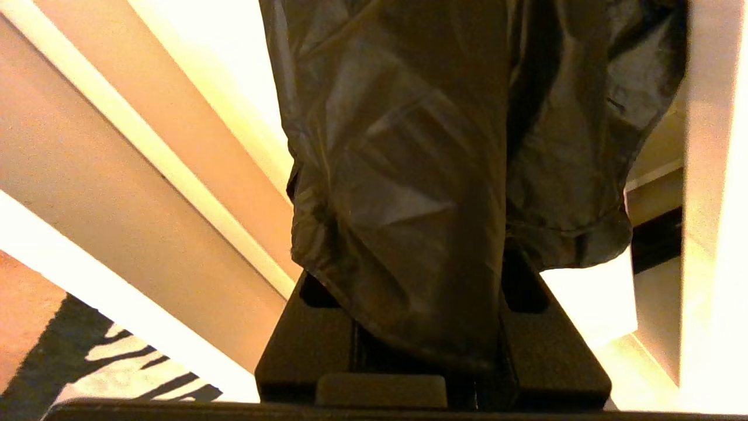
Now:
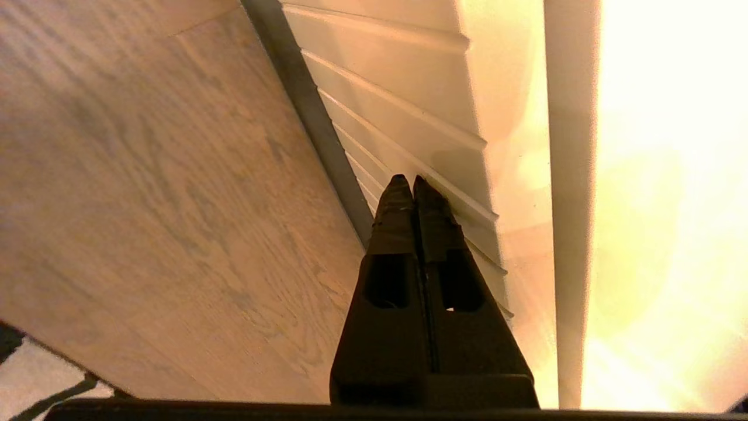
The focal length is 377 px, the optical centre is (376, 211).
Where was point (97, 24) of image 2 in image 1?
out of view
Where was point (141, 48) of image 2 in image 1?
out of view
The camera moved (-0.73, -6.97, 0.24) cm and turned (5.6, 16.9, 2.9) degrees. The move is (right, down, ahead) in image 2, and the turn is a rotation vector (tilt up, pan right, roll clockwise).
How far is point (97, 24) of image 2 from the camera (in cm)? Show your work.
Match in image 1: out of view, so can't triangulate
Depth by eye: about 37.3 cm
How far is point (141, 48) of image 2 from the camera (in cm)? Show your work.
Match in image 1: out of view, so can't triangulate
Depth by eye: about 39.6 cm
